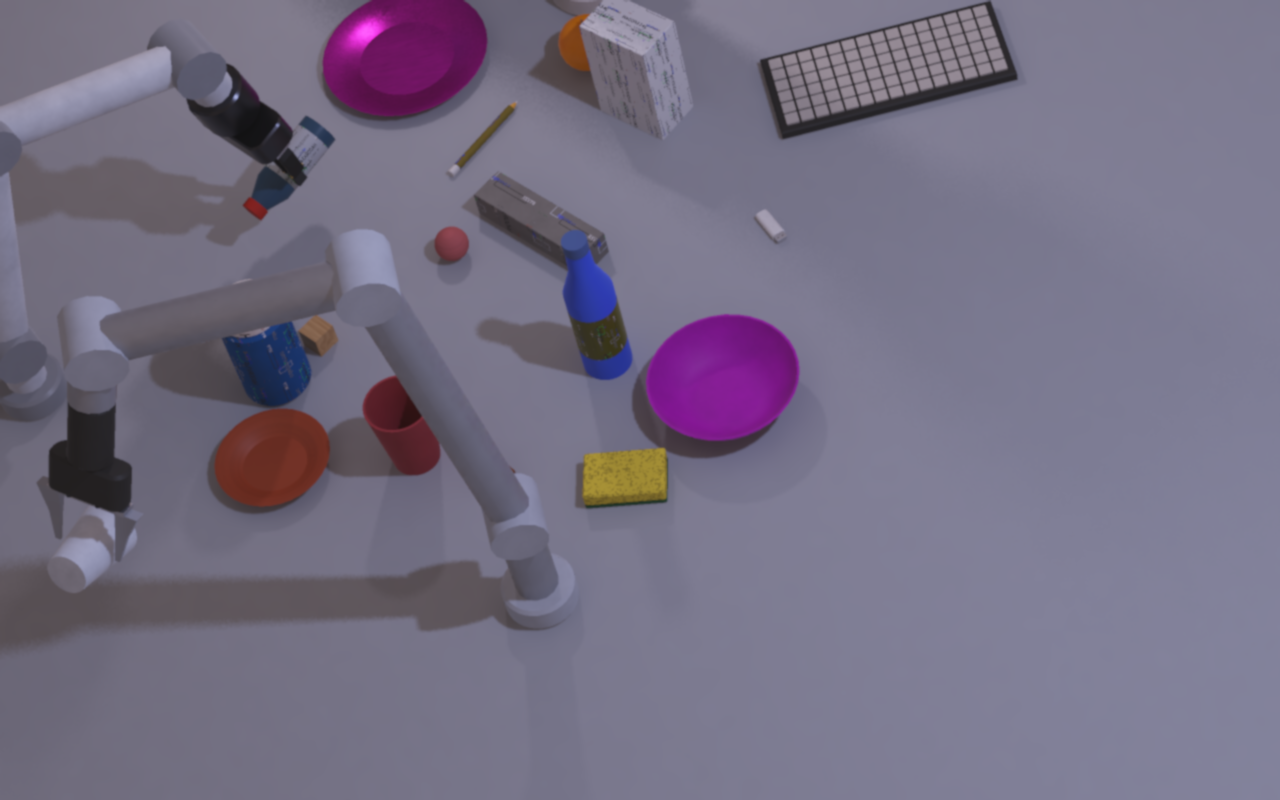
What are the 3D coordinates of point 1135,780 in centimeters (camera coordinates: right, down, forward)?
(52.3, 40.2, 331.3)

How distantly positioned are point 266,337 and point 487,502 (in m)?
0.460

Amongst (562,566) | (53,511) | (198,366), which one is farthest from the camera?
(198,366)

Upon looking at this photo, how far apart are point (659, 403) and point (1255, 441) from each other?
0.684 meters

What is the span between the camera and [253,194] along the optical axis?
3.861m

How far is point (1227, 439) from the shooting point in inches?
139.47

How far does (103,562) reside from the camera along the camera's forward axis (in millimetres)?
3294

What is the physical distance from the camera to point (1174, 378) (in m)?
3.603

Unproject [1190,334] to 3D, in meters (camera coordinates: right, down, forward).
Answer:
(0.638, -0.076, 3.635)

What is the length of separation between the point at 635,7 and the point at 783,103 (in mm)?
224

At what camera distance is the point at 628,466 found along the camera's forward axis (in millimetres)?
3624

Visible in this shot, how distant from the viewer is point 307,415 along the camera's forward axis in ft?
12.306

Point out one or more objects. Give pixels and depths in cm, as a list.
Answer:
- bottle (278,182): 385.0 cm
- cup (401,427): 370.8 cm

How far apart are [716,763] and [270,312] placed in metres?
0.735

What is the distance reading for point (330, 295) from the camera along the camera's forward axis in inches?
120.20

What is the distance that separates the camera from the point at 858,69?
3930 mm

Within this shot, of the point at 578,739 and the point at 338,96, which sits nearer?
the point at 578,739

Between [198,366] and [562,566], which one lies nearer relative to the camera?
[562,566]
